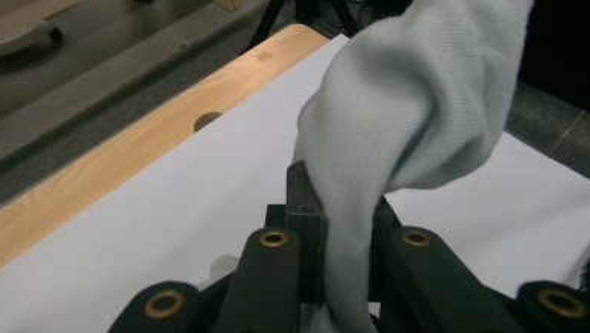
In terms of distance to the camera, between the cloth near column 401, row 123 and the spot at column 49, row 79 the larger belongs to the spot at column 49, row 79.
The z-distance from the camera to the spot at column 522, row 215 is 13.8 inches.
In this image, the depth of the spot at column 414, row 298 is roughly 2.4 inches.
